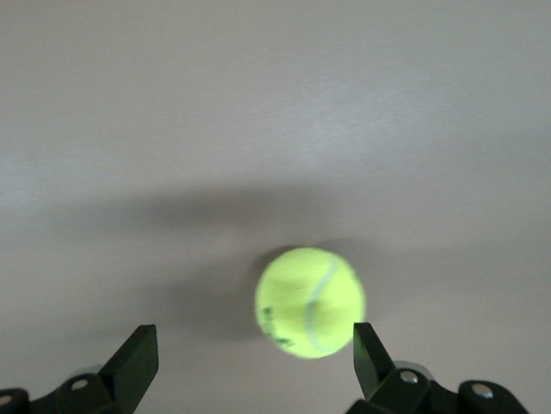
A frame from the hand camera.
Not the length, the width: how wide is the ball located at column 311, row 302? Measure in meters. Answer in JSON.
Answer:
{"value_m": 0.065}
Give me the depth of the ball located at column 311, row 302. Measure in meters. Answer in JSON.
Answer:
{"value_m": 0.189}
